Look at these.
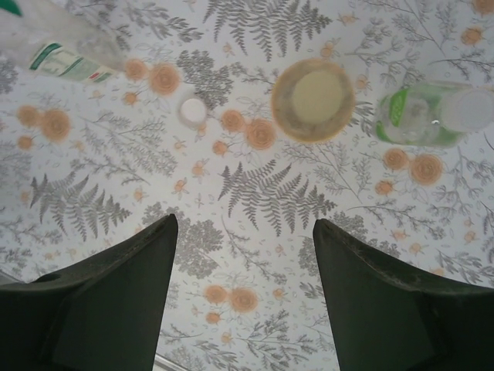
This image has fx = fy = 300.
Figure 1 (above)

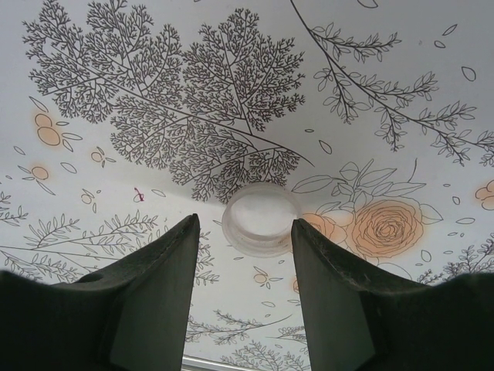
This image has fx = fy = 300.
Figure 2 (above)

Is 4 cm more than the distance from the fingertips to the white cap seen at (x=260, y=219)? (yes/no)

yes

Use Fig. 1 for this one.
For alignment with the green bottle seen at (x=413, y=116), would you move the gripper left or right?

right

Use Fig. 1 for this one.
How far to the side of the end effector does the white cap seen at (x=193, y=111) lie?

7 cm to the left

